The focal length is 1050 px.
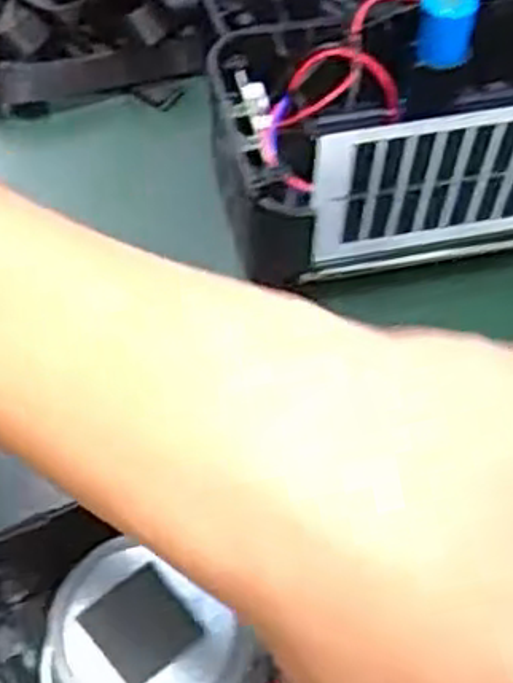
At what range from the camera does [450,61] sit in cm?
39.4

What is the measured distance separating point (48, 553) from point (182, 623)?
46 millimetres

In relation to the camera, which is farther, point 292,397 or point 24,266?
point 24,266

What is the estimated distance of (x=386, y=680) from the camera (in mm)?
202

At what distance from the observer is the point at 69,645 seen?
27.8 cm

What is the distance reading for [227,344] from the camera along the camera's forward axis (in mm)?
194

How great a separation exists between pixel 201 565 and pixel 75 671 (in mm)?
99

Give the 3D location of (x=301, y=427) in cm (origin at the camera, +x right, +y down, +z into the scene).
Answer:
(0.8, 1.5, 18.4)

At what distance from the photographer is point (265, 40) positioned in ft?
1.328

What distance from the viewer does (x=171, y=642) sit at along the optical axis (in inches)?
11.21

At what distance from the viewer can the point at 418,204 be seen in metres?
0.365

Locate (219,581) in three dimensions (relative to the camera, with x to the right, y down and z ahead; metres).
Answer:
(-0.007, 0.044, 0.196)

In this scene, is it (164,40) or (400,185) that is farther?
(164,40)

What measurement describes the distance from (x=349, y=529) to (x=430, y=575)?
17 mm

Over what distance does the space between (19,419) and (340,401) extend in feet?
0.205

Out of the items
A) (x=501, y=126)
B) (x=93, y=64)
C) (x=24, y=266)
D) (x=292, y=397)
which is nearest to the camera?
(x=292, y=397)

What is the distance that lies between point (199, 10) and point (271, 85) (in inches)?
2.82

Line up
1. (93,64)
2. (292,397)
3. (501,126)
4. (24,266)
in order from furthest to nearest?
(93,64) > (501,126) > (24,266) > (292,397)

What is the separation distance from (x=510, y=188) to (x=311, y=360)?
209 millimetres

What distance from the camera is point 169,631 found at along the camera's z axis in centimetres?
28.6

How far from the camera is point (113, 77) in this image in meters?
0.453

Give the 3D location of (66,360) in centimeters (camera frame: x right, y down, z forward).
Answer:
(-3.7, 0.4, 20.2)

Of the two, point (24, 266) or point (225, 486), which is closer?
point (225, 486)
